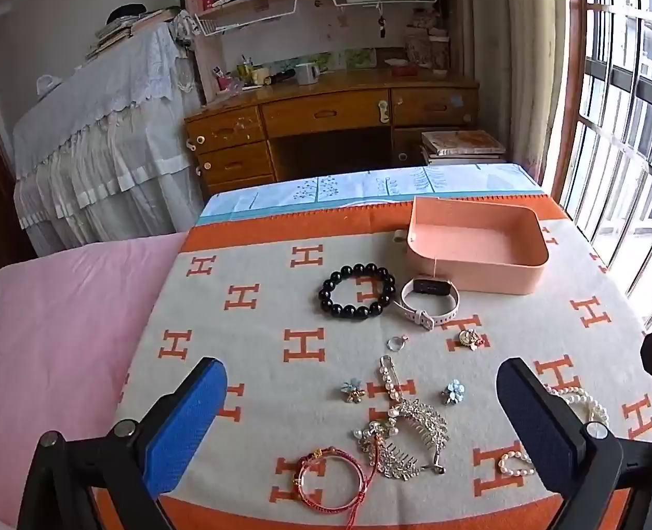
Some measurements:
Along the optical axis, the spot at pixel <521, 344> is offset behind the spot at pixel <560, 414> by 0.22 m.
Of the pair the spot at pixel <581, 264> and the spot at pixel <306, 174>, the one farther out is the spot at pixel <306, 174>.
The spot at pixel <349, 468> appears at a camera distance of 0.23 m.
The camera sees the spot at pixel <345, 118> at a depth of 1.12 m.
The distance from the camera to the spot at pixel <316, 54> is 1.39 m.
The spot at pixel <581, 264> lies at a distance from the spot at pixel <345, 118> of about 1.00 m.
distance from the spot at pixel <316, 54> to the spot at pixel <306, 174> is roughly 0.65 m
